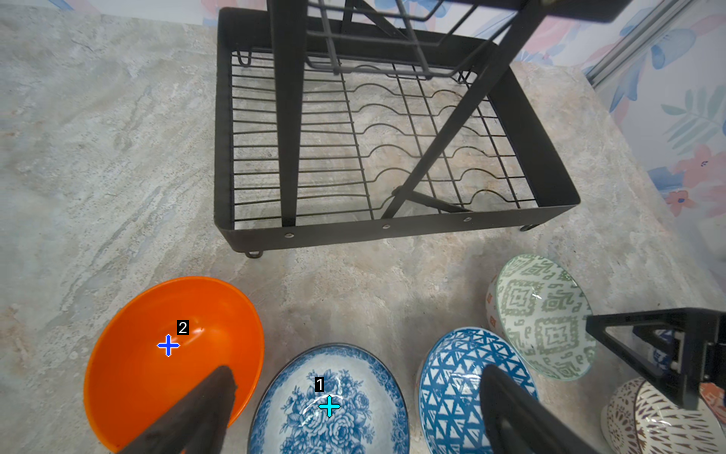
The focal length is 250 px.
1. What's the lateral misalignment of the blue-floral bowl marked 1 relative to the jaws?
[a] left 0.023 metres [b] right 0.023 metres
[a]
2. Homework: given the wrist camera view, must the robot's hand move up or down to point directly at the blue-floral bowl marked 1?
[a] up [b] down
[b]
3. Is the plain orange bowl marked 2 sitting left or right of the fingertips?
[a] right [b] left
[b]
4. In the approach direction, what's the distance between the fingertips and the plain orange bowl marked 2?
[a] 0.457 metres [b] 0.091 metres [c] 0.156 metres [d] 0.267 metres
[b]
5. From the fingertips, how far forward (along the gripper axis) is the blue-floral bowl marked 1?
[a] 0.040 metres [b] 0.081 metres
[b]
